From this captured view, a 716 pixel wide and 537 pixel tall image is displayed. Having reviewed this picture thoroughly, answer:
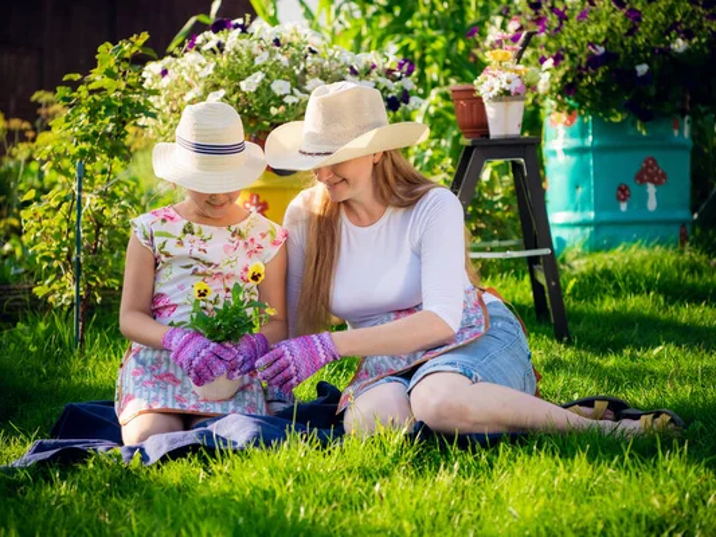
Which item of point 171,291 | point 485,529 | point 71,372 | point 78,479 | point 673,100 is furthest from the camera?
point 673,100

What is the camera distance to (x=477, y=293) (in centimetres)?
300

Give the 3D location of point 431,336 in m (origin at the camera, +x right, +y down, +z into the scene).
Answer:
(0.19, 0.18, 2.72)

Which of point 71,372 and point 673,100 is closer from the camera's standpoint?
point 71,372

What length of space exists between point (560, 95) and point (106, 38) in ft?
19.7

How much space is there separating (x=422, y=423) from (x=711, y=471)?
0.72 metres

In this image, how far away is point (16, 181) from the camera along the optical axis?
20.8ft

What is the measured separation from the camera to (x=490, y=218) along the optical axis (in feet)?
18.4

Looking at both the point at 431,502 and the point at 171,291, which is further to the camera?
the point at 171,291

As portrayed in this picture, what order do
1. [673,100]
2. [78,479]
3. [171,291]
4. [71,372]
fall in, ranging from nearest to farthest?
[78,479] → [171,291] → [71,372] → [673,100]

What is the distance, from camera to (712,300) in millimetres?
4844

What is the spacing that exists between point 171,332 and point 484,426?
840 mm

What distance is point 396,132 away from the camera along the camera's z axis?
2802 millimetres

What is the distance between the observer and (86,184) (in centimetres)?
405

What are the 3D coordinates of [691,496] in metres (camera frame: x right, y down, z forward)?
(0.67, 0.46, 2.08)

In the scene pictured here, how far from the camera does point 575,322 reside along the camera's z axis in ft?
14.8

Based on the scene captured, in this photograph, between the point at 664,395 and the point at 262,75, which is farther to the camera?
the point at 262,75

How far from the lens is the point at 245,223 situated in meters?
2.98

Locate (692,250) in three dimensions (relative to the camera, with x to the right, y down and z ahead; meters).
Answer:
(1.76, -0.10, 5.48)

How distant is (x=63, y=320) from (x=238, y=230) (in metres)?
1.56

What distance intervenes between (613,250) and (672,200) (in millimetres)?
451

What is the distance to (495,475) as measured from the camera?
7.53 ft

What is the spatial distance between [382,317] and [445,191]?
0.40 metres
